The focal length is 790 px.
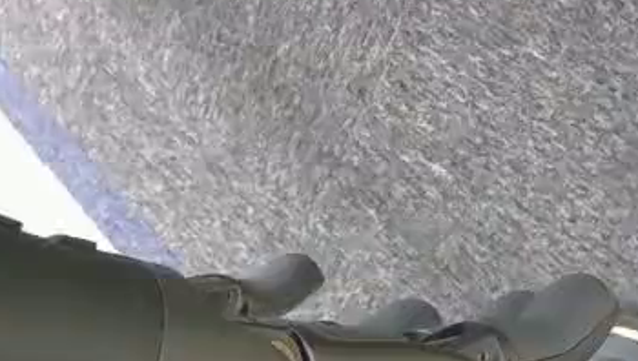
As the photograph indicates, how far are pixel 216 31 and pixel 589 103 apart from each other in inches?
21.92

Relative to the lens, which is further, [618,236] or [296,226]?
[296,226]

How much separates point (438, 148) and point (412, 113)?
0.167 ft

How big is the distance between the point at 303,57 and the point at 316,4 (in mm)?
72

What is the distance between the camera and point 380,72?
0.926 m

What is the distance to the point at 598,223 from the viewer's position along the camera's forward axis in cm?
77.6

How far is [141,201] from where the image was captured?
4.279 ft

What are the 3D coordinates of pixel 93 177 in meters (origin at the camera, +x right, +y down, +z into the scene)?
(-0.374, -0.008, 1.382)

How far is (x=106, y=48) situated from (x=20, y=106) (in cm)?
30.7

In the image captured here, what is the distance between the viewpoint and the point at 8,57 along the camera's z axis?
1500 mm

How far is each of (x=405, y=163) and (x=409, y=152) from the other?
1.5 cm

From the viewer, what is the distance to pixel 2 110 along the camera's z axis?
154.8cm

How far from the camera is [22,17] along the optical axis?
1.442m

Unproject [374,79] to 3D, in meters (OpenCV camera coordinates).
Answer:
(0.068, -0.121, 0.934)

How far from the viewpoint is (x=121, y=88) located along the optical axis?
1.284m

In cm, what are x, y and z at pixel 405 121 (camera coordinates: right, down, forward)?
(10.3, -7.0, 91.6)

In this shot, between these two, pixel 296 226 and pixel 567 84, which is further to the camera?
pixel 296 226

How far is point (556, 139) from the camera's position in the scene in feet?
2.587

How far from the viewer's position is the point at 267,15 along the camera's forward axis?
1036 millimetres

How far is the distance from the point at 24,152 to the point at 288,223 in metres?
0.666
